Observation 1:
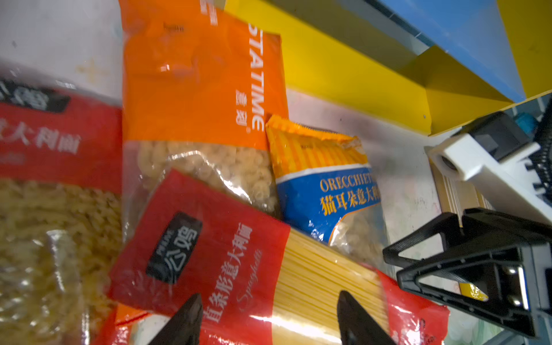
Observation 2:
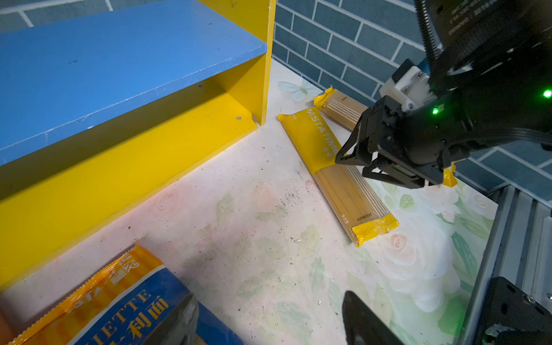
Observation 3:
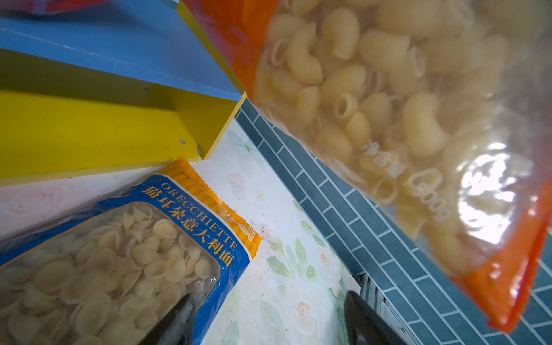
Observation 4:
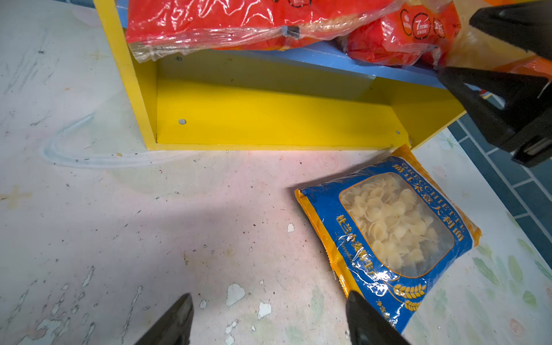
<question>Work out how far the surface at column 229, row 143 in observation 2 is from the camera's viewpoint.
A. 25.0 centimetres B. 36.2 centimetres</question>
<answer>B</answer>
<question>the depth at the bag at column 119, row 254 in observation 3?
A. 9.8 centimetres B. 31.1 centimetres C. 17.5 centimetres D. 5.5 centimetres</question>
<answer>C</answer>
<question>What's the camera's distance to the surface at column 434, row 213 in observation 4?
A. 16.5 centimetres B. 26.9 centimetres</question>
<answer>B</answer>
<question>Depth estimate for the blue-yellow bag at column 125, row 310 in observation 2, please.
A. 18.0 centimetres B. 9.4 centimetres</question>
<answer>A</answer>
